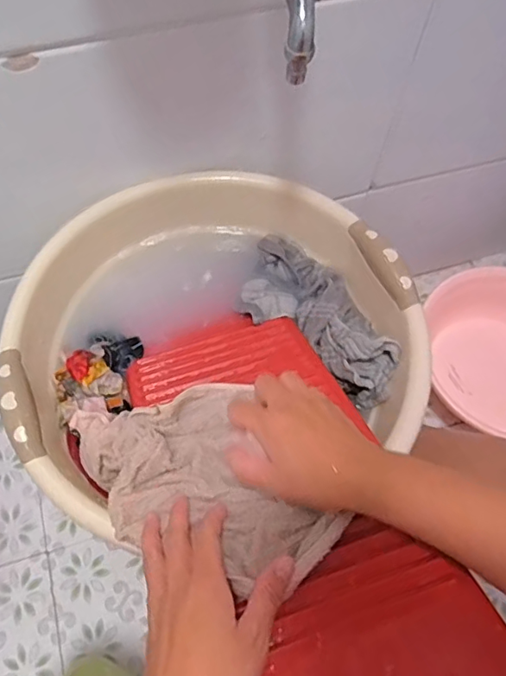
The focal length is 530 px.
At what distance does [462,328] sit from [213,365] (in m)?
0.602

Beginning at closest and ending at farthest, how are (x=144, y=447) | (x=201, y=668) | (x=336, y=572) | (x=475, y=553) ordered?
(x=201, y=668) → (x=475, y=553) → (x=336, y=572) → (x=144, y=447)

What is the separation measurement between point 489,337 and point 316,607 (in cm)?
76.5

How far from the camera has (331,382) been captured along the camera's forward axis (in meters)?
0.512

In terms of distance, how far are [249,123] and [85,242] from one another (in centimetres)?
23.5

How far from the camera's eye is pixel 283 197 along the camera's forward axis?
62.6 centimetres

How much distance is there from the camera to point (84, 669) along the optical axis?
29.06 inches

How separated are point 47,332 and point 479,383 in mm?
771

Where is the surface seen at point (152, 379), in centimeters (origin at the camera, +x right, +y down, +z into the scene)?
(-10.8, 4.3, 55.6)

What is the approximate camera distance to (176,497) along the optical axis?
42.2 cm

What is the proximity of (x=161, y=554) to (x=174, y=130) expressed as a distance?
433 millimetres

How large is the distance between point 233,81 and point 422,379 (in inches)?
13.94

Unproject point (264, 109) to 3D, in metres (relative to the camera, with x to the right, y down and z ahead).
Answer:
(0.012, -0.251, 0.574)

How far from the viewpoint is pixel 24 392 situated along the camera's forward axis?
490 millimetres

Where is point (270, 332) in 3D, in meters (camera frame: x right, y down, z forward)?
(0.019, -0.007, 0.594)

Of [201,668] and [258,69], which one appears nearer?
[201,668]

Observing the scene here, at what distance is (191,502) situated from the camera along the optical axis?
41.6 cm

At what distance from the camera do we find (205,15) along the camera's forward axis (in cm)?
47.0

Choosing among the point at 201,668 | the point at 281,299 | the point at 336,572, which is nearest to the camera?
the point at 201,668

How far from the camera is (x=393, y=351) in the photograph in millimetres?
540

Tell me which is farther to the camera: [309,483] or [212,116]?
[212,116]

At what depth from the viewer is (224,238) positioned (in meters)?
0.664

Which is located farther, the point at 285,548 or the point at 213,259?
the point at 213,259
